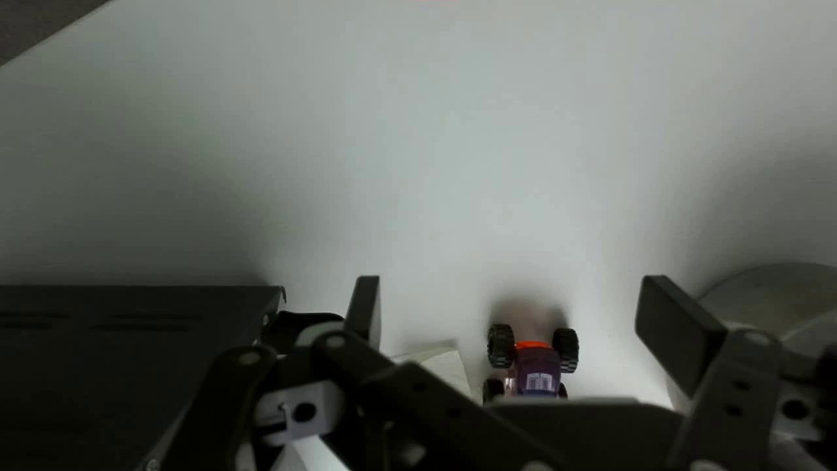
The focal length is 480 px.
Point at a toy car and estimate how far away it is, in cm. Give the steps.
Pixel: (533, 360)
Opposite edges: (490, 363), (575, 369)
Apparent size = sqrt((575 - 490)**2 + (369 - 363)**2) = 85 px
Real size ~ 5.2 cm
Distance = focal length * real size / apparent size = 480 * 5.2 / 85 = 29.4 cm
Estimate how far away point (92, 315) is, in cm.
24.2
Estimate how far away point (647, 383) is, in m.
0.322
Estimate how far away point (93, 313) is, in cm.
24.5
